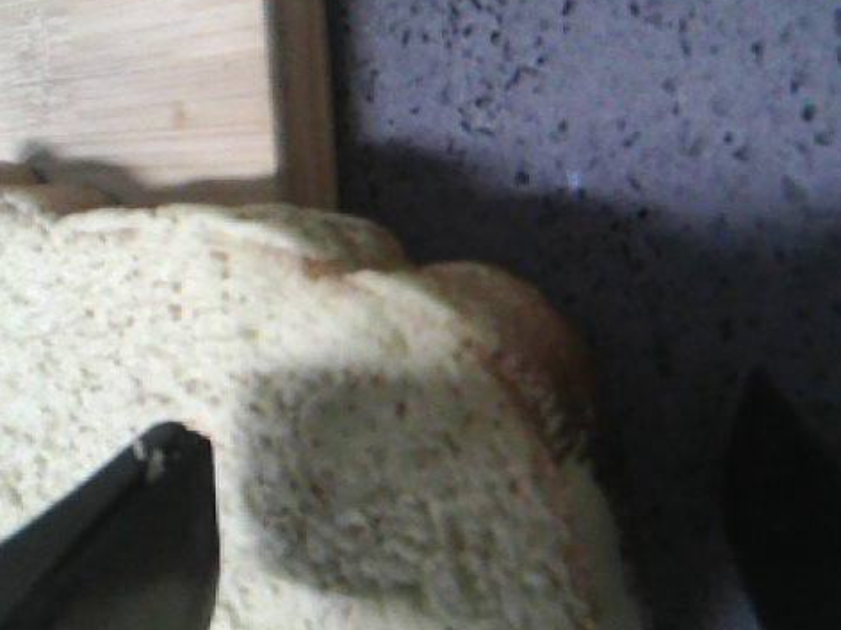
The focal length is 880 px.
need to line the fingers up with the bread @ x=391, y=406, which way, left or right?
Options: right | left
left
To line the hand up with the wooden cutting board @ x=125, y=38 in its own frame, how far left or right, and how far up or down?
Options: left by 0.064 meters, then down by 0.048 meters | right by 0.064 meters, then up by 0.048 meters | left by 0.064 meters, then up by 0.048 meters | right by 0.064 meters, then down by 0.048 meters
left by 0.064 meters, then up by 0.048 meters
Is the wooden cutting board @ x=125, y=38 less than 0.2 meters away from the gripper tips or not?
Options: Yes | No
Yes
